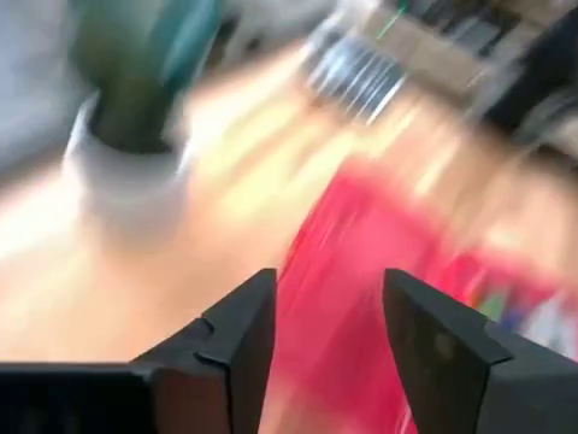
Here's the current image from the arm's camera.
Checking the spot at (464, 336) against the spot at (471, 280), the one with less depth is the spot at (464, 336).
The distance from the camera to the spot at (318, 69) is 59.8 cm.
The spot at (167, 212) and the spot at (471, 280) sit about 30.3 cm from each other.
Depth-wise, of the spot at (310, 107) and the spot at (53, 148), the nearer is the spot at (53, 148).
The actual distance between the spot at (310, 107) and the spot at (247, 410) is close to 54.9 cm.
